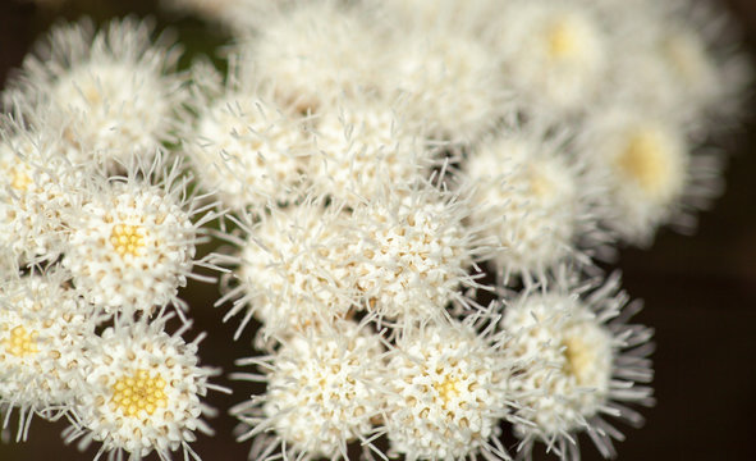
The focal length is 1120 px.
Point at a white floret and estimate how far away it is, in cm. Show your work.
Location: (104, 91)
Edge pixels: (22, 69), (178, 109)
Size in pixels = √((178 - 22)² + (109 - 69)²) = 161 px
Real size ≈ 1.0 cm
Distance from the camera = focal length · real size / size in pixels = 1120 · 1.0 / 161 = 7.0 cm
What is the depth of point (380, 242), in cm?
6.0
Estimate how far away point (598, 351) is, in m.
0.064
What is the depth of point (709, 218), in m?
0.089
